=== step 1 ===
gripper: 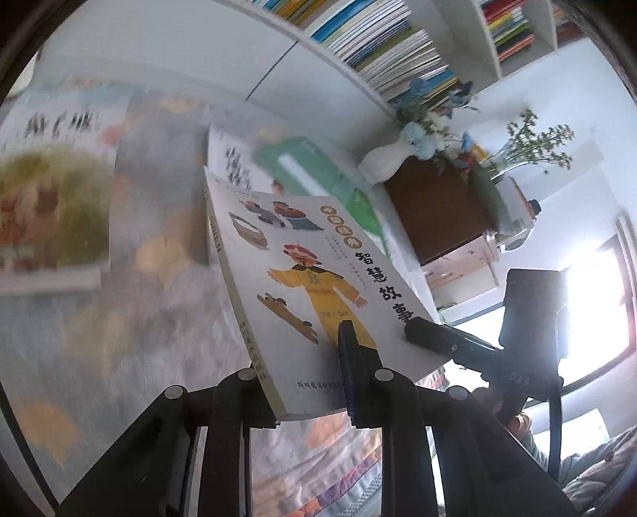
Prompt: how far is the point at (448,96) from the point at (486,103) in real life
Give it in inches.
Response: 7.7 inches

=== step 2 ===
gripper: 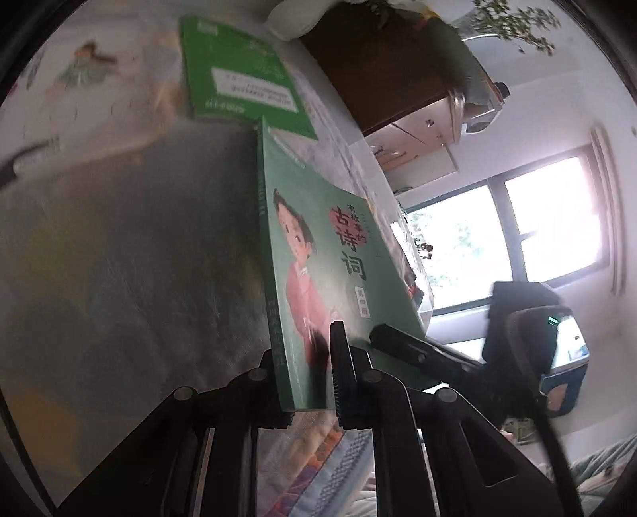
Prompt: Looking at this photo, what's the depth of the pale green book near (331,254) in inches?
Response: 7.0 inches

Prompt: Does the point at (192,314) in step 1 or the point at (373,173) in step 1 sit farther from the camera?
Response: the point at (373,173) in step 1

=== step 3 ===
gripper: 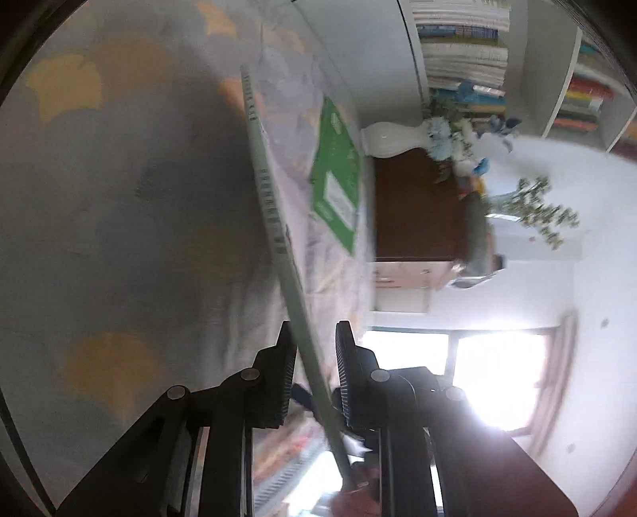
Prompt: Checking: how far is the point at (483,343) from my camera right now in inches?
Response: 61.4 inches

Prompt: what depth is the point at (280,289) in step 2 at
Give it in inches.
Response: 4.1 inches

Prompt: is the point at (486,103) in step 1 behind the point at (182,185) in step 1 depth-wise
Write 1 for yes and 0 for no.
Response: 1

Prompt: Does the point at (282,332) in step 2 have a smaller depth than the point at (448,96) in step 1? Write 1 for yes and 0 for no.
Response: 1

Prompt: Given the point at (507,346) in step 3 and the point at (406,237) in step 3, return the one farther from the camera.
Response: the point at (507,346) in step 3

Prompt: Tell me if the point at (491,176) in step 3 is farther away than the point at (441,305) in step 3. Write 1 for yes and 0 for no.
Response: 0

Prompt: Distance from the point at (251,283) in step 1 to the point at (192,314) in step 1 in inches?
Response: 3.6 inches

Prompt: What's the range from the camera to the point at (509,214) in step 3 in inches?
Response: 25.7 inches

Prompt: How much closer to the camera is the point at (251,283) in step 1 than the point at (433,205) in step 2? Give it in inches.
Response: 62.9 inches

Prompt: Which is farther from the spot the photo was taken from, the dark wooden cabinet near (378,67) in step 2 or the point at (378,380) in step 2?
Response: the dark wooden cabinet near (378,67) in step 2

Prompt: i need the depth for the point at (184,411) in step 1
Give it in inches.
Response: 2.4 inches

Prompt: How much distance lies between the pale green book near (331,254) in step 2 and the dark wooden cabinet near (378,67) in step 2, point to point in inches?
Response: 18.1 inches

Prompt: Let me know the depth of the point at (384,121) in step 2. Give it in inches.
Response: 16.8 inches

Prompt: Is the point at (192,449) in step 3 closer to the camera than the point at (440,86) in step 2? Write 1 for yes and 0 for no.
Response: 1

